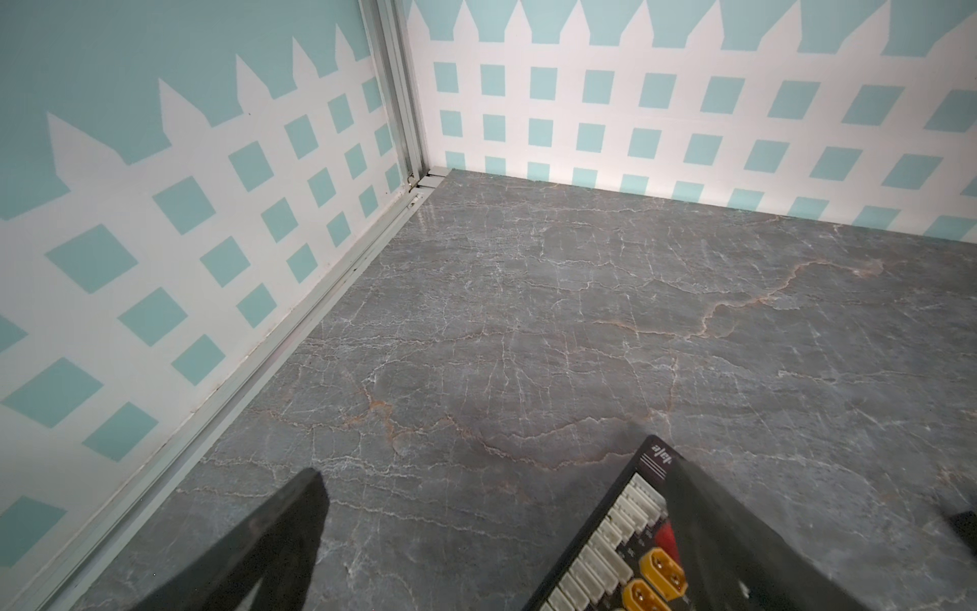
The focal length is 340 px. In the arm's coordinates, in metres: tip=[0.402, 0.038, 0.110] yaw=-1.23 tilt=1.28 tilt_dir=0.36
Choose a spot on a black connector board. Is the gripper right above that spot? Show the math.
Black connector board: pixel (607, 545)
Spot straight below the gripper: (503, 571)
Error right in the picture ≈ 0.048 m
Error up in the picture ≈ 0.005 m
Picture right, in the arm's axes = (cos(yaw), sin(yaw)) = (cos(-1.23), sin(-1.23)) = (0.334, -0.942)
Picture up, in the arm's axes = (-sin(yaw), cos(yaw)) = (0.942, 0.334)
Move = error right * picture right + error up * picture up = 0.048 * (0.334, -0.942) + 0.005 * (0.942, 0.334) = (0.021, -0.044) m
Goal = tip + move = (0.402, 0.038) + (0.021, -0.044) = (0.423, -0.006) m
Length of the move = sqrt(0.021^2 + (-0.044)^2) = 0.049 m
Lined up (within 0.02 m)? 0.049 >= 0.02, so no
